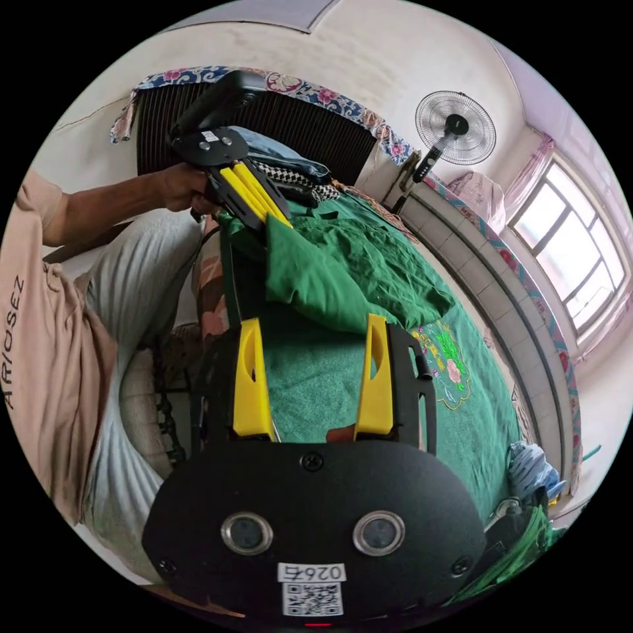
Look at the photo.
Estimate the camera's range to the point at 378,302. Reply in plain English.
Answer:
472 millimeters, roughly.
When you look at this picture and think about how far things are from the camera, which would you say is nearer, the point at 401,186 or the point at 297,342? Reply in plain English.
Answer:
The point at 297,342 is nearer the lens.
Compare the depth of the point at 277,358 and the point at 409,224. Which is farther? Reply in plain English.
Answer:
My answer is the point at 409,224.
